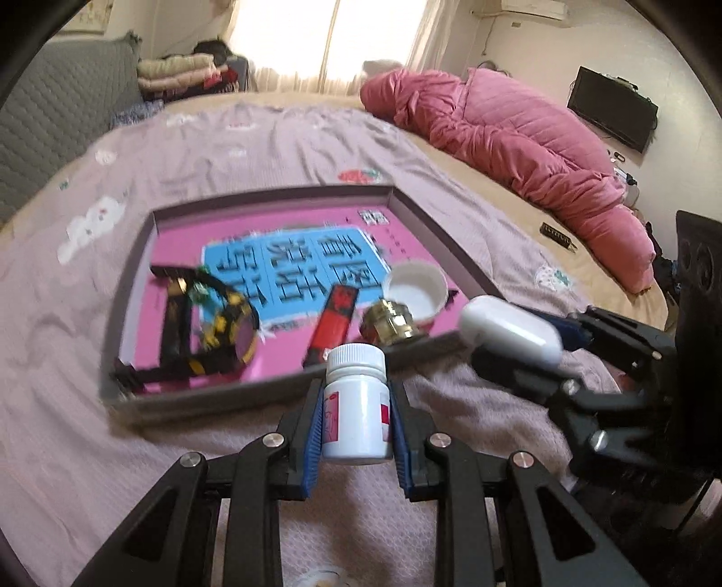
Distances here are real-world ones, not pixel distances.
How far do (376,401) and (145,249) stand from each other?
26.0 centimetres

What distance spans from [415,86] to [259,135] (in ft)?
2.010

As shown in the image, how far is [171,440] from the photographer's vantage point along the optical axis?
129 mm

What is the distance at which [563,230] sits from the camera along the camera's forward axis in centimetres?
52.6

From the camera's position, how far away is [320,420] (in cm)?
9.8

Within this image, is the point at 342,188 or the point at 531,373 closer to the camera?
the point at 531,373

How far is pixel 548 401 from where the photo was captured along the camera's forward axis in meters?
0.087

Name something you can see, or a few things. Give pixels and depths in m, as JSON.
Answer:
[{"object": "shallow grey cardboard tray", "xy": [136, 289], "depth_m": 0.179}, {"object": "small white plastic pill bottle", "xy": [357, 407], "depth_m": 0.095}, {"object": "bed", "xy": [271, 149], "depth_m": 0.431}]

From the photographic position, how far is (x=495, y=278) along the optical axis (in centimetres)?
30.8

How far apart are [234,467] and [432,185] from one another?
0.507 meters

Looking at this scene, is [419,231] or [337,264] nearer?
[337,264]

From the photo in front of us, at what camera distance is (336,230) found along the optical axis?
0.288 metres

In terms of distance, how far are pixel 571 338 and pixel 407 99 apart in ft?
3.155

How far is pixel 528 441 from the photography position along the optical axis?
0.559 ft

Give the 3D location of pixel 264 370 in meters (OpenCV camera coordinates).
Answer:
(-0.060, 0.035, 0.170)

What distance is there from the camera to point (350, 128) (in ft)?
1.999

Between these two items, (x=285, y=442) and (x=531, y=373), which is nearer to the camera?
(x=285, y=442)

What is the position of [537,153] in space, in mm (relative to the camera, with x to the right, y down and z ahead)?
(487, -441, 539)
